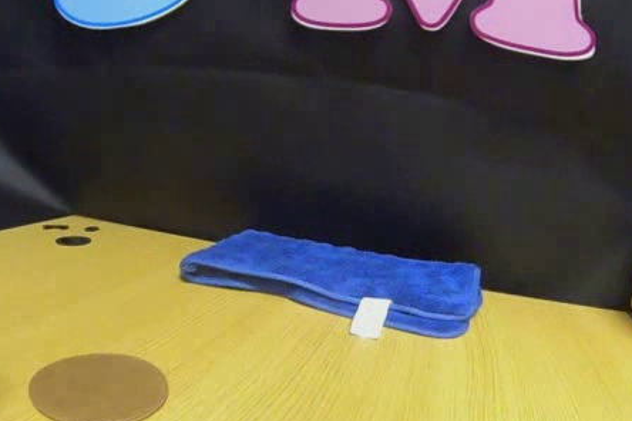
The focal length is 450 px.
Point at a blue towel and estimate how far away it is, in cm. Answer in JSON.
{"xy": [335, 276], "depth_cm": 54.7}
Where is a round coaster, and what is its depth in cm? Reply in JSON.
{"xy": [98, 388], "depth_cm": 27.4}
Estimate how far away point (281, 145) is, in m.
0.605
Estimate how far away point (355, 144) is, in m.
0.577
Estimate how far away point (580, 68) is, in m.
0.445
